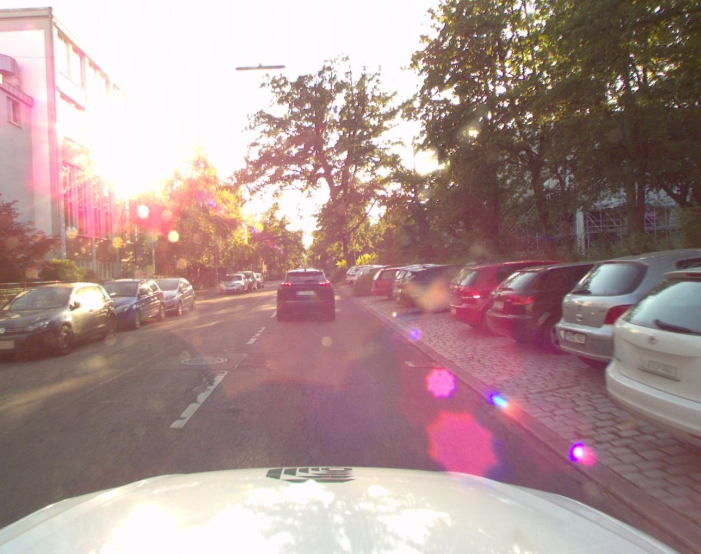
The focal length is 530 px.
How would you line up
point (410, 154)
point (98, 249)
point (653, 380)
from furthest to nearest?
point (98, 249), point (410, 154), point (653, 380)

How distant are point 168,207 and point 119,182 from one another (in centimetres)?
543

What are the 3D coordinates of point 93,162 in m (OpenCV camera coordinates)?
(-18.36, -8.05, 35.77)

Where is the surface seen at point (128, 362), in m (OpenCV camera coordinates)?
(-3.85, 1.45, 8.79)

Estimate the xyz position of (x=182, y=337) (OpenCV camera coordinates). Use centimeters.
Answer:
(-388, 138, 1177)

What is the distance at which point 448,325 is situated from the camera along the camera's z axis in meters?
13.1

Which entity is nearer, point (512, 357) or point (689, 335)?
point (689, 335)

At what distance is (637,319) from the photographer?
4.38 m

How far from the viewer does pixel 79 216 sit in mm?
34012

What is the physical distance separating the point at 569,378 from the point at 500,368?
45.0 inches

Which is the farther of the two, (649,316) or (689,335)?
(649,316)

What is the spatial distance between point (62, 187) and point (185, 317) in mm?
19524

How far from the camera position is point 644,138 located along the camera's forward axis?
578 inches

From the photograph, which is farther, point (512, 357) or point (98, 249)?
point (98, 249)

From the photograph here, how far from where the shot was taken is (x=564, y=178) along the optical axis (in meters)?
19.0

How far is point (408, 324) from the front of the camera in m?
14.3

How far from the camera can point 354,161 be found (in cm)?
4216

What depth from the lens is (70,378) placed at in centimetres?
730

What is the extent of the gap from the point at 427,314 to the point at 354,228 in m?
29.3

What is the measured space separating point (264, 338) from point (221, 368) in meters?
3.62

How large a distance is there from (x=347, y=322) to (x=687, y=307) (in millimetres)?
11353

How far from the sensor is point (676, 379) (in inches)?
152

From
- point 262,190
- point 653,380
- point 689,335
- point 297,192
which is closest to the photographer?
point 689,335
